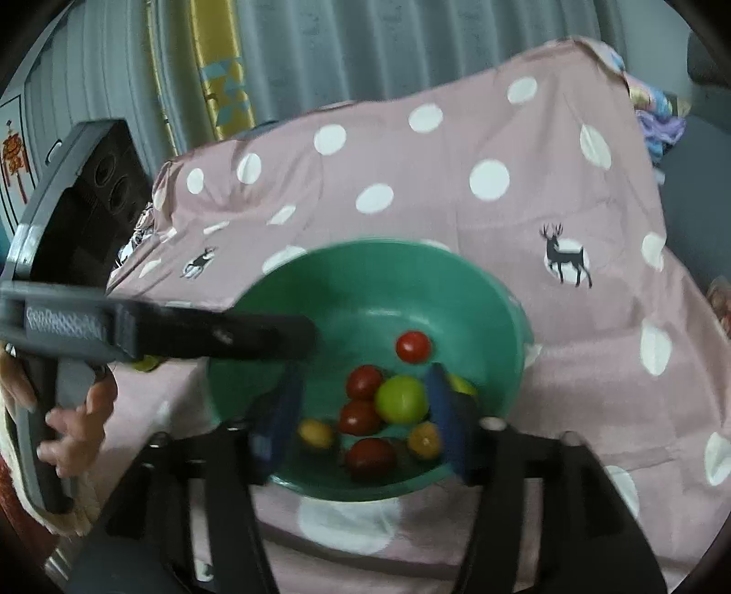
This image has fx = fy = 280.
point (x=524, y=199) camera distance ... 13.9 inches
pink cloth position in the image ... (x=457, y=192)
